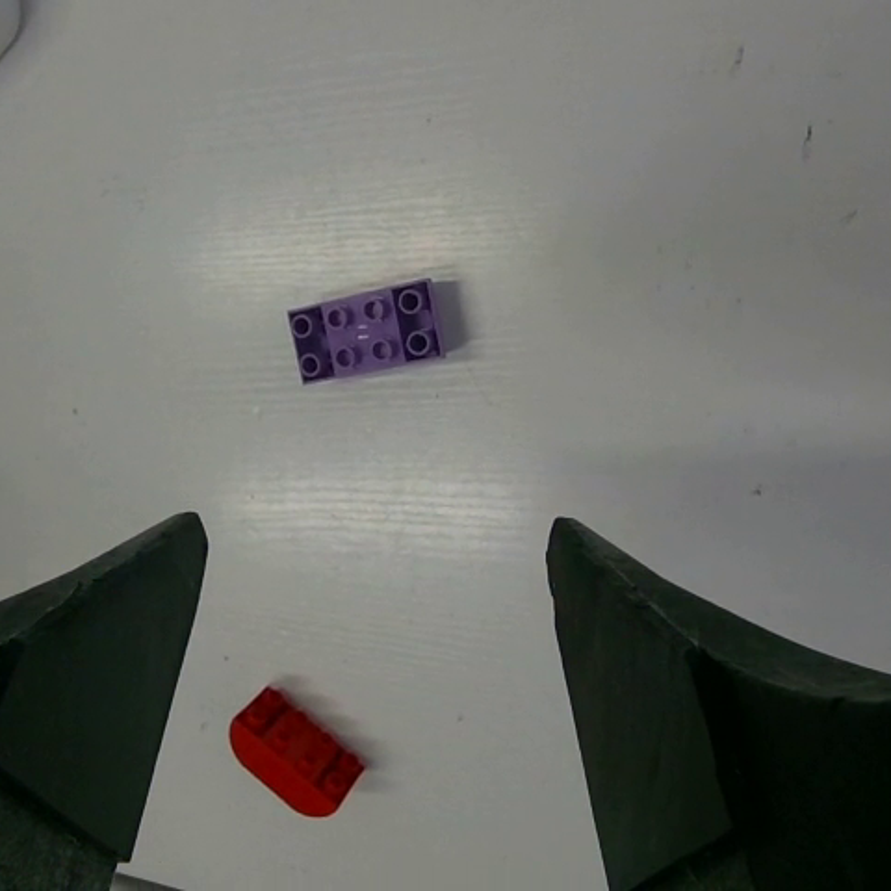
### To blur out the red lego at x=296, y=748 for privacy, which half of the image can stay sharp, right or left?
right

### If this image were split down the middle into two tiles, which tile would hold the red lego at x=296, y=748, left or right?
left

